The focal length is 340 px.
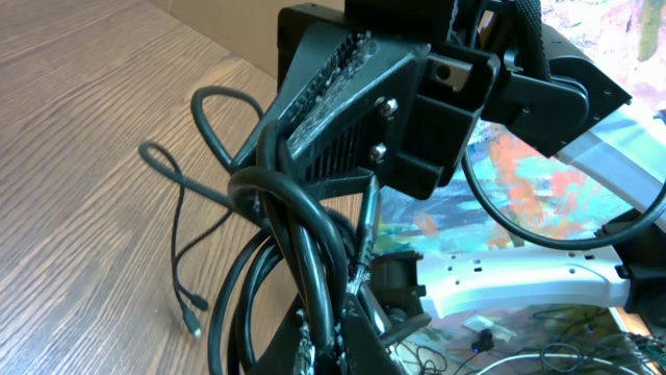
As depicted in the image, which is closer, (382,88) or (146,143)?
(382,88)

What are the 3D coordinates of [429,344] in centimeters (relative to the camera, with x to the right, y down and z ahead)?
(46.6, 76.4, 164.8)

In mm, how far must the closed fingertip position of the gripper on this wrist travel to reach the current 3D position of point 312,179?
50

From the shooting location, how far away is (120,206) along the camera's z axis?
1.428 ft

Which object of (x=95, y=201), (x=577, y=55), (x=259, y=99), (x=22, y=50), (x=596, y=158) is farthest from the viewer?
(x=259, y=99)

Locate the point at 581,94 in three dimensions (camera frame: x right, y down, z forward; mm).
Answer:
(141, -53, 191)

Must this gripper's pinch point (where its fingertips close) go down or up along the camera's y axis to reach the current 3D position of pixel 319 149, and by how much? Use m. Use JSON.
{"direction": "up", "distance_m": 0.047}

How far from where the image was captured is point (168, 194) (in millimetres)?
484

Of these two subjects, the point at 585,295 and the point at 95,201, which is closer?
the point at 585,295

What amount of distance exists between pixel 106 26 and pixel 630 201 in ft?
2.692

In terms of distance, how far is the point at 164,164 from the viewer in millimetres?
513

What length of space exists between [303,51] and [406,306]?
1.024ft

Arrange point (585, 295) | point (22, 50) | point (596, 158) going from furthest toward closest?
point (22, 50), point (585, 295), point (596, 158)

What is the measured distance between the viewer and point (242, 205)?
0.095 m

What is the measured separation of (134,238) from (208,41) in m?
0.548

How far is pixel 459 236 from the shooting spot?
1142 mm

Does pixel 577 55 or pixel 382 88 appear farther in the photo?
pixel 577 55

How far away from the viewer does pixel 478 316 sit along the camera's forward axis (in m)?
1.450

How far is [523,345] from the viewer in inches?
60.15

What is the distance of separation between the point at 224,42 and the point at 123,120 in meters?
0.377

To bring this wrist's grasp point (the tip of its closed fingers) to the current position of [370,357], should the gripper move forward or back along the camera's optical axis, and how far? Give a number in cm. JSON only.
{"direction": "back", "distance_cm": 3.6}

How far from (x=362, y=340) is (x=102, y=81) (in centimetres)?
64.5

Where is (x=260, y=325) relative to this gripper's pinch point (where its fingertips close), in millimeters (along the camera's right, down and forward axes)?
(-94, 144, 342)

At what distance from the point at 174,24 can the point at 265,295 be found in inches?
25.40

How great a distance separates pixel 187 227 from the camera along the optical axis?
46.9 centimetres

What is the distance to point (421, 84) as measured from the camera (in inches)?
5.75

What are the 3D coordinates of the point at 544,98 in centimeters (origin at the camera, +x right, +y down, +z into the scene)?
(12.3, -5.2, 19.6)
